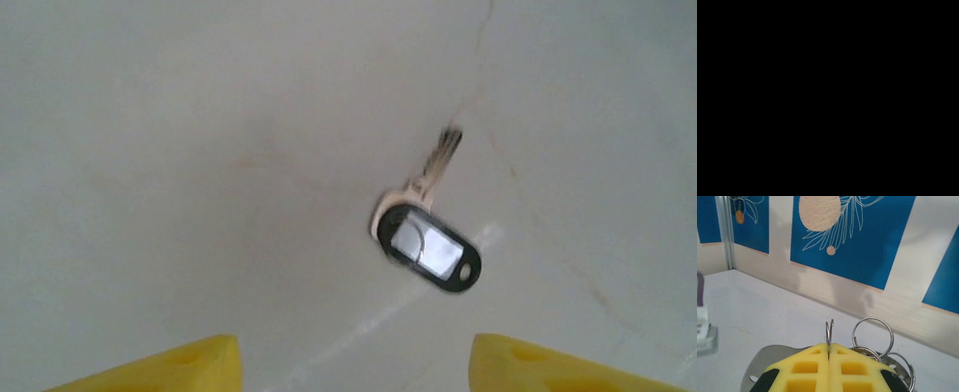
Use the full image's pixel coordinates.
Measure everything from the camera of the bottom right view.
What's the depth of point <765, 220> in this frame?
69.7 cm.

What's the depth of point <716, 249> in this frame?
80.5 cm.

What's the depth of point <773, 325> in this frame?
50.6 cm.

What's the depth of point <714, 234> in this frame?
77.4 cm.

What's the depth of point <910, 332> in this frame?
57.4 cm.

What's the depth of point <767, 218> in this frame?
68.9 cm.

